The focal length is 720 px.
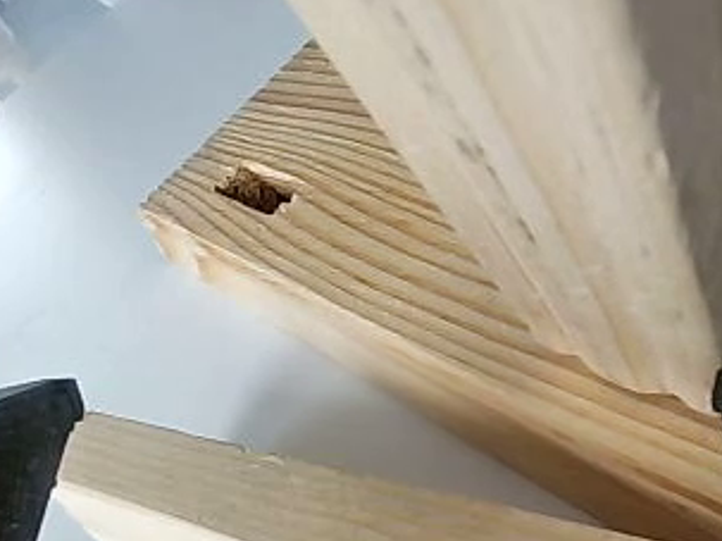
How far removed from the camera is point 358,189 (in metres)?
0.196

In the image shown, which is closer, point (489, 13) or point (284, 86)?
point (489, 13)

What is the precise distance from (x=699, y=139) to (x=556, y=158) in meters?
0.014

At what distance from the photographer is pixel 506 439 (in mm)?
140

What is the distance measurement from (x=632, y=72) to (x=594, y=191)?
1.7 centimetres

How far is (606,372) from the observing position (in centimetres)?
11.9

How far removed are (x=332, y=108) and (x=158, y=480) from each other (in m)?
0.147

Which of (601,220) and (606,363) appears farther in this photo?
(606,363)

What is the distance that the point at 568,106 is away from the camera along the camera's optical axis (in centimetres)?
7.3

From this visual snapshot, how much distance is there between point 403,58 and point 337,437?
109 millimetres

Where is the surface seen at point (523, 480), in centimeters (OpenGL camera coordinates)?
(3.3, -4.3, -14.3)

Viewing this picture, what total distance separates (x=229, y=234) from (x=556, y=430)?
0.381ft

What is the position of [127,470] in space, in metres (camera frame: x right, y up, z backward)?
(-0.040, -0.034, -0.121)

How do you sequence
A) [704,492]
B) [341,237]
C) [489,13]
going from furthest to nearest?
1. [341,237]
2. [704,492]
3. [489,13]

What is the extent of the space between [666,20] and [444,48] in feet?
0.069

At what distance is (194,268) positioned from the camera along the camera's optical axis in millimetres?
241

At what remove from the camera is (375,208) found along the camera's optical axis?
0.611 feet

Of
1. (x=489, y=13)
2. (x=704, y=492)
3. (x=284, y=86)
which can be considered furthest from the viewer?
(x=284, y=86)

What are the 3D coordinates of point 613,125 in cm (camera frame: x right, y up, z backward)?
(2.5, 1.4, -7.2)

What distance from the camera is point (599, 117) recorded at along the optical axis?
72 millimetres

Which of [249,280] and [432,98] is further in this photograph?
[249,280]

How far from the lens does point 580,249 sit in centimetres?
9.4

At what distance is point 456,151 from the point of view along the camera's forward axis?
91 millimetres
